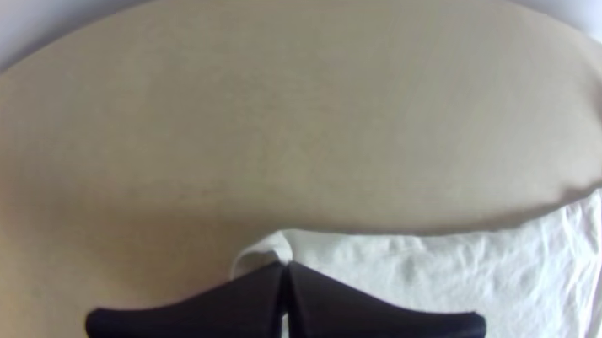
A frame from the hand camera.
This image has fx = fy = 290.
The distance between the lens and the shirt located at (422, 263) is 13.7 centimeters.
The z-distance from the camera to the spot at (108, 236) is 13.1 centimeters.
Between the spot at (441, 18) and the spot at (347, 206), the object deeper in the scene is the spot at (441, 18).
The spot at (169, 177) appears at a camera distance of 14.0 centimeters.
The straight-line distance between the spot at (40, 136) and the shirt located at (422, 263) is 25.4 centimeters.
